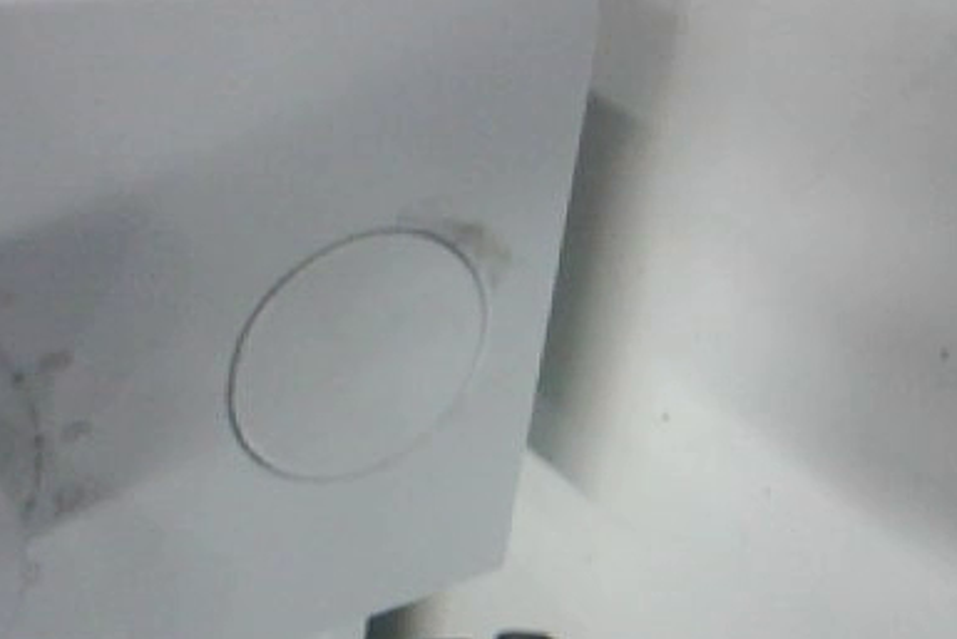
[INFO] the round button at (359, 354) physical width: 3 centimetres.
